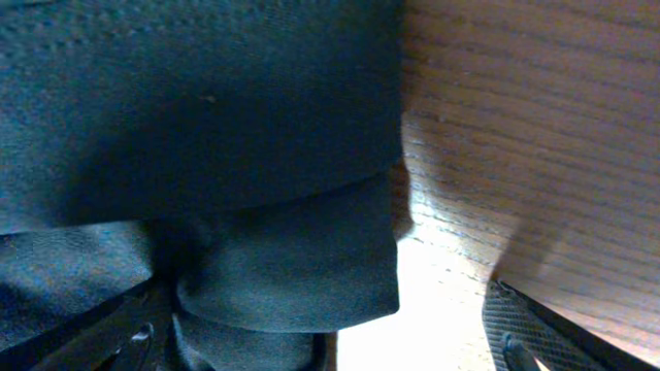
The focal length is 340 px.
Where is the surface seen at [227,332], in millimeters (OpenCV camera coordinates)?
(-30, 44, 99)

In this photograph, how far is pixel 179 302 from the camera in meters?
0.095

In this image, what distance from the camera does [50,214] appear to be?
7.6cm

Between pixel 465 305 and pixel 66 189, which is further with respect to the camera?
pixel 465 305

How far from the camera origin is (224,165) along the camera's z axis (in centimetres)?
7.6

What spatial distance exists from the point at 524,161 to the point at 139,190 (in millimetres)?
92

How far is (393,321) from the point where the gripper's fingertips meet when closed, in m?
0.028

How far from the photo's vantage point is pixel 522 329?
0.259ft

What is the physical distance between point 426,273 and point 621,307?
51 millimetres

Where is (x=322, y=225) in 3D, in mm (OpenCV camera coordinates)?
(-1, 10, 85)

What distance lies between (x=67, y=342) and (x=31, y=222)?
0.107ft

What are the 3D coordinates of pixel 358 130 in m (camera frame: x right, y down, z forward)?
(0.007, -0.012, 0.078)

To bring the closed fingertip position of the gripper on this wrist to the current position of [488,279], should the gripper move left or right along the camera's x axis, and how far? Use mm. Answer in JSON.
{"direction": "right", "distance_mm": 47}

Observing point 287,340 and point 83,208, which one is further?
point 287,340

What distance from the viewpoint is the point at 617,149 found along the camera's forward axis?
0.251ft

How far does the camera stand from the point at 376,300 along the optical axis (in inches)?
3.58

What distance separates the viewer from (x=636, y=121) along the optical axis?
7.3 cm

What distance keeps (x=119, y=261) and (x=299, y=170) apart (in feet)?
0.192

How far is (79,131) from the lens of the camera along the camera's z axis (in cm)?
7.1

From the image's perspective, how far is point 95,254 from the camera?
3.61 inches

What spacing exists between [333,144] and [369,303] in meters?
0.045

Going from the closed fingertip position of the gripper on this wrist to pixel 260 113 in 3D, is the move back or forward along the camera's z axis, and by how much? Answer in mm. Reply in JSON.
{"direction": "back", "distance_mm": 22}

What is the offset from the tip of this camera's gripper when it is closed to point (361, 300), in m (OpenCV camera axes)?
(0.010, -0.003, -0.004)

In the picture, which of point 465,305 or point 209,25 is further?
point 465,305

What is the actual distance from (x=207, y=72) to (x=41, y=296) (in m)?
0.086
